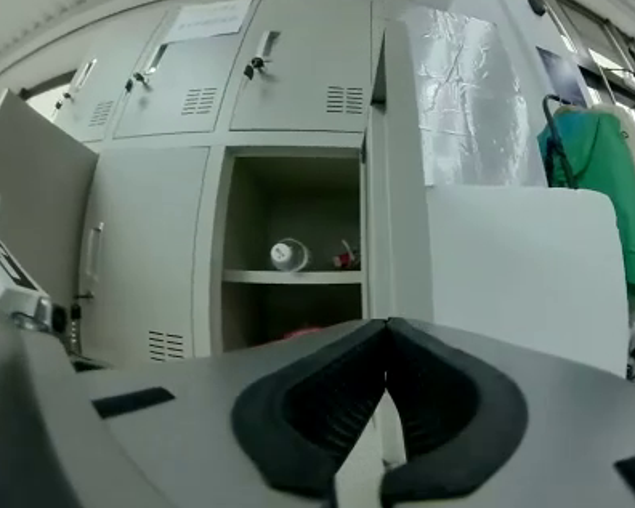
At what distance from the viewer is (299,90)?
0.394m

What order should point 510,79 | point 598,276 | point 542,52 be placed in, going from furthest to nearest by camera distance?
1. point 542,52
2. point 510,79
3. point 598,276

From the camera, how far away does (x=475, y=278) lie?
1.032 feet

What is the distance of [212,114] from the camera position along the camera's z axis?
411 millimetres

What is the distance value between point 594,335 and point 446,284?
1.104ft

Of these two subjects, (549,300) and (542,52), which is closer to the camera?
(549,300)

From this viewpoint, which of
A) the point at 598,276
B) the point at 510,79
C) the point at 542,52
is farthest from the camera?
the point at 542,52

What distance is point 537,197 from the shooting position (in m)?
0.288

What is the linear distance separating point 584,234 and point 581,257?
0.145ft

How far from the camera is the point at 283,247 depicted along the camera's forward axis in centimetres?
41.1

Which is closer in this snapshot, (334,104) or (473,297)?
(473,297)

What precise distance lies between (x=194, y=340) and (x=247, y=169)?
1.065 feet

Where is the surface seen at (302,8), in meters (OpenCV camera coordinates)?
(-0.079, -0.566, 0.409)

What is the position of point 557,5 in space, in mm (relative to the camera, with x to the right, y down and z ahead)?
(2527, -2744, 903)

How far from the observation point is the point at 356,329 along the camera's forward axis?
0.108 m

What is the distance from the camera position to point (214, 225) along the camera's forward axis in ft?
1.305

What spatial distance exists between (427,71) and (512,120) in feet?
0.850

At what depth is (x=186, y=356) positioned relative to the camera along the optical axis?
1.283ft

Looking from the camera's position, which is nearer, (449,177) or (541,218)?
(541,218)

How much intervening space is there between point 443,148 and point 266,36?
466mm

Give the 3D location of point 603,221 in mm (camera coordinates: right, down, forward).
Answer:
(538, -29, 260)

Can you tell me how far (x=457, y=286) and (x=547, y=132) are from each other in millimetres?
859

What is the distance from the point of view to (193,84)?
0.423 meters
